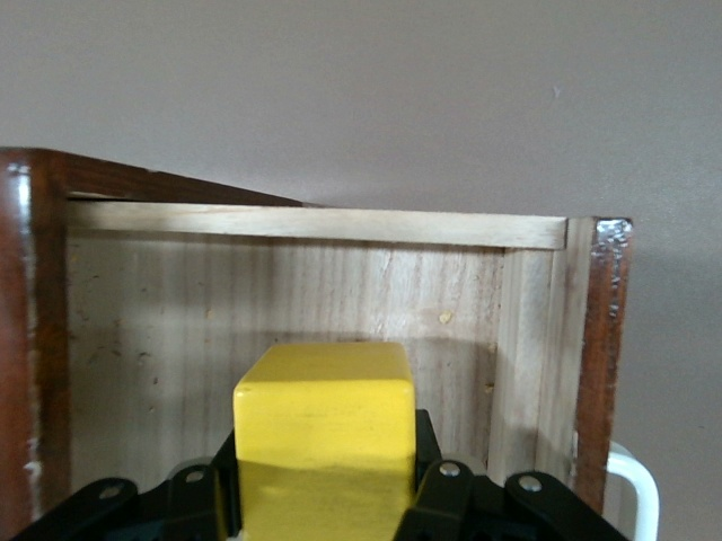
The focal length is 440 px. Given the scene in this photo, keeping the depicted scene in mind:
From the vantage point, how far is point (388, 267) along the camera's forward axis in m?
0.17

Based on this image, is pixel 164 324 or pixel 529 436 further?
pixel 164 324

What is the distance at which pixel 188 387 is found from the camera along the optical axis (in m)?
0.18

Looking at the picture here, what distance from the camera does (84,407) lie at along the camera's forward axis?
17.1 centimetres

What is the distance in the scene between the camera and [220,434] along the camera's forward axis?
18.0 centimetres

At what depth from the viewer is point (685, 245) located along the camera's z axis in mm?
274

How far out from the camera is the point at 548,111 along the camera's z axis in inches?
11.13

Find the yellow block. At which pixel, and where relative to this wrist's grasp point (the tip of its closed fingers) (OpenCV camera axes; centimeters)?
[326,434], offset (0.1, -1.5, -4.4)

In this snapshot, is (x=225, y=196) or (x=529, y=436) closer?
(x=529, y=436)

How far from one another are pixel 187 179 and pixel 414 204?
6.76 inches

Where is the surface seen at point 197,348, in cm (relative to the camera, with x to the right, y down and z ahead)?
(-6.7, 3.1, 17.5)

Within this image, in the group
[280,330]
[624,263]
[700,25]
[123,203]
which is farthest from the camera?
[700,25]

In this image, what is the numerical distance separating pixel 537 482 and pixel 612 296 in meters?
0.05

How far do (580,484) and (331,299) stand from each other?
10.2cm

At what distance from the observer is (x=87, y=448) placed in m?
0.17

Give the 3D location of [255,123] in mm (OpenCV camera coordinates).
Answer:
(-81, -111, 325)

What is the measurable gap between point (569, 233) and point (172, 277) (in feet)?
0.47

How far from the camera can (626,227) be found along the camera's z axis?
113 millimetres
